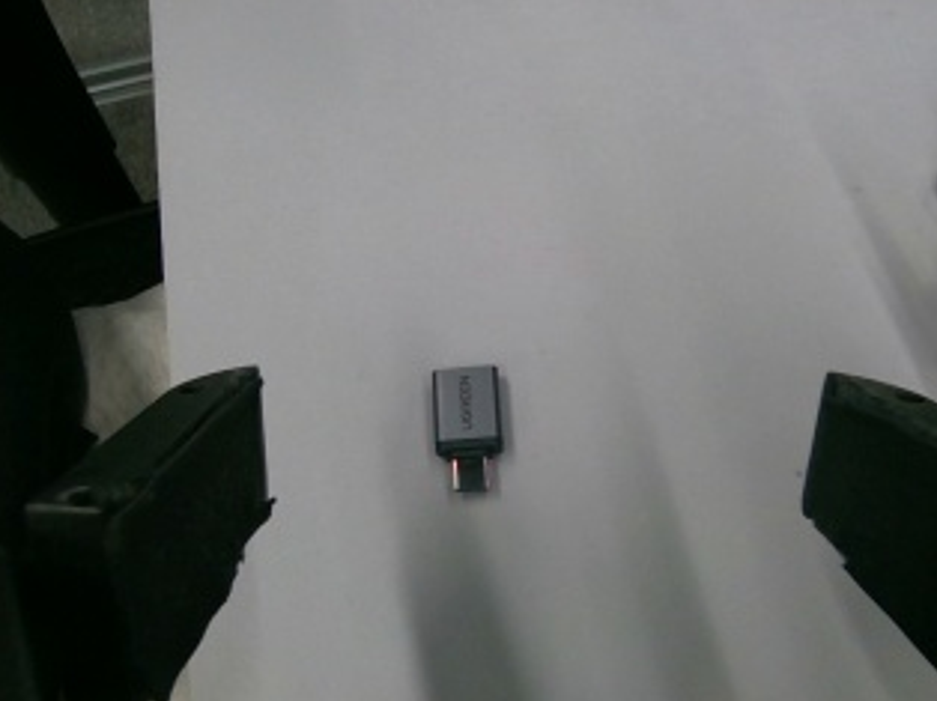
The distance between the lens and the small USB adapter at (464,386) is 5 inches.
At full length, the small USB adapter at (464,386) measures close to 1 inch.
